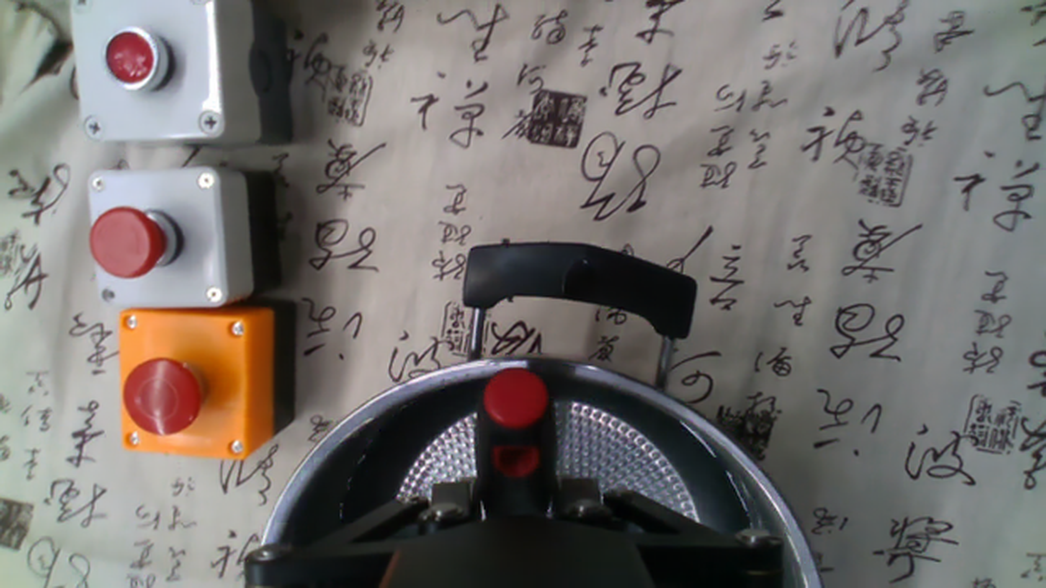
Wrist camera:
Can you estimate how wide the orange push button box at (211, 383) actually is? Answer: 8.7 centimetres
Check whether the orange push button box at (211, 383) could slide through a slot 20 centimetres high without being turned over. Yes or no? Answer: yes
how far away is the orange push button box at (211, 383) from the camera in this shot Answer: 39.6 centimetres
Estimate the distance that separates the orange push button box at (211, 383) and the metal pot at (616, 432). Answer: 22.7 centimetres
